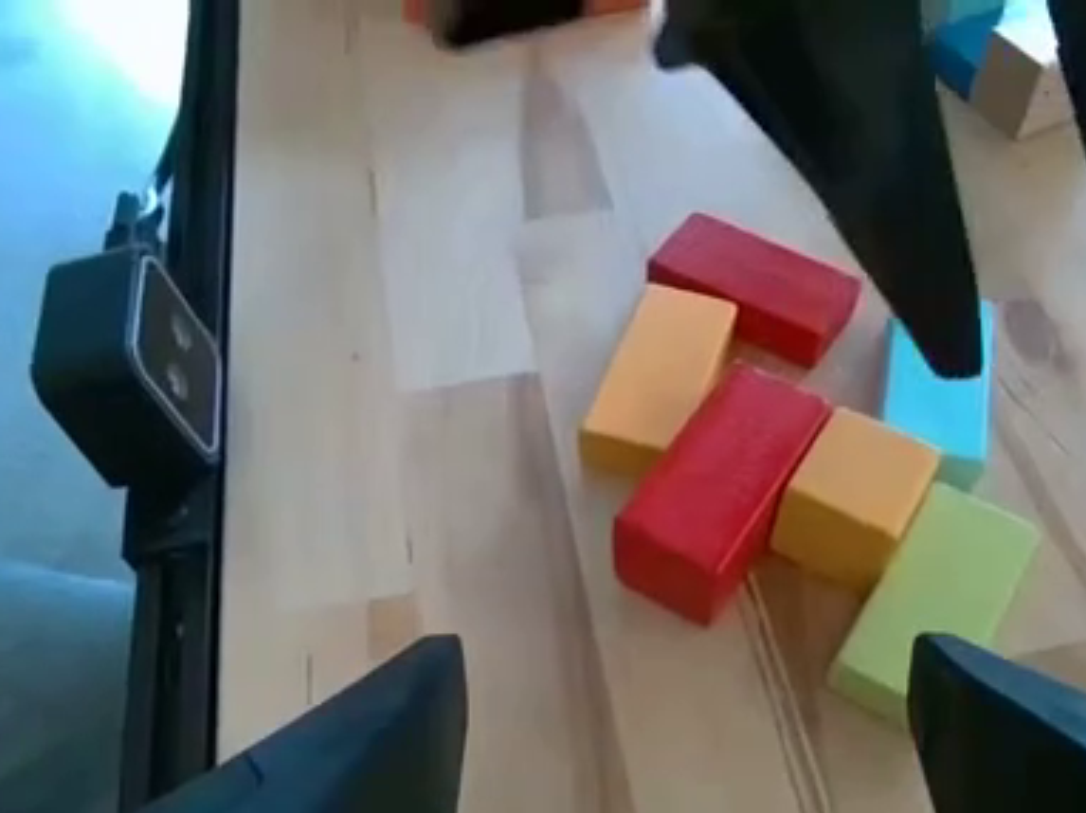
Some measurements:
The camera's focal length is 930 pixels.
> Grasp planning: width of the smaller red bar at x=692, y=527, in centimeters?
3.1cm
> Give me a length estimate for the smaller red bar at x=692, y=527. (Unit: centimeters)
That's around 6.5cm.
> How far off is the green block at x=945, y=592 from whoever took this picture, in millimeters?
The camera is 225mm from the green block at x=945, y=592.
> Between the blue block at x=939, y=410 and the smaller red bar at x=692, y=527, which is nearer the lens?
It looks like the smaller red bar is nearer.
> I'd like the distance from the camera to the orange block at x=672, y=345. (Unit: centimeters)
Depth: 26.8cm.
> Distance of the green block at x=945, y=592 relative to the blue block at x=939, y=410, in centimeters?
approx 5.6cm
